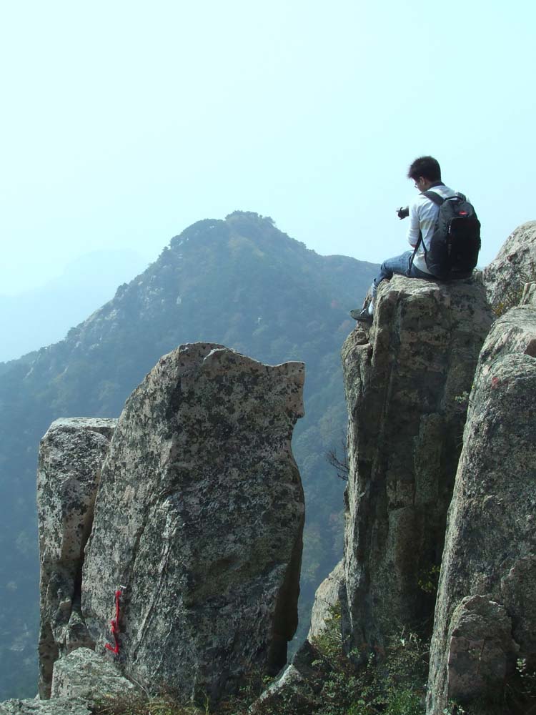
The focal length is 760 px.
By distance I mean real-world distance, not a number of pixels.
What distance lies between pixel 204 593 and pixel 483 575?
3944 mm

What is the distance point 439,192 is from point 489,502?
418 centimetres

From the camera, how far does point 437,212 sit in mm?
8797

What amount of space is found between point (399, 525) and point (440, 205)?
3658mm

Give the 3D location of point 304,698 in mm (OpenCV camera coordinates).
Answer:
(380, 3523, 7832)

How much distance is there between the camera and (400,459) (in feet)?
28.1

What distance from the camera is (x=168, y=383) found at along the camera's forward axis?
368 inches

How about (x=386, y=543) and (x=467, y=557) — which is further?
(x=386, y=543)

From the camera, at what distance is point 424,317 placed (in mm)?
8453

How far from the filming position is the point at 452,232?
849cm

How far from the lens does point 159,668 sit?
354 inches

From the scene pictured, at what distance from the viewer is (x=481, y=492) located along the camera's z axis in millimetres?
6195

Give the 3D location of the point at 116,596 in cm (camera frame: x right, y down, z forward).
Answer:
(-195, 307, 973)

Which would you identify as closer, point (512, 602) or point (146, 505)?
point (512, 602)

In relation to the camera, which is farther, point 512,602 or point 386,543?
point 386,543

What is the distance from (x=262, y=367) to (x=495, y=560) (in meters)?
4.21

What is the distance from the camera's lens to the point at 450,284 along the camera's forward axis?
8.69 metres

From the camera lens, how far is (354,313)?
1027cm

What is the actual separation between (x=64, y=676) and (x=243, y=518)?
2.77 m

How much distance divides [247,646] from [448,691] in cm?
341

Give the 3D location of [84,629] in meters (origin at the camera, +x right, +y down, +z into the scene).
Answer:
(-2.51, 3.72, 10.37)
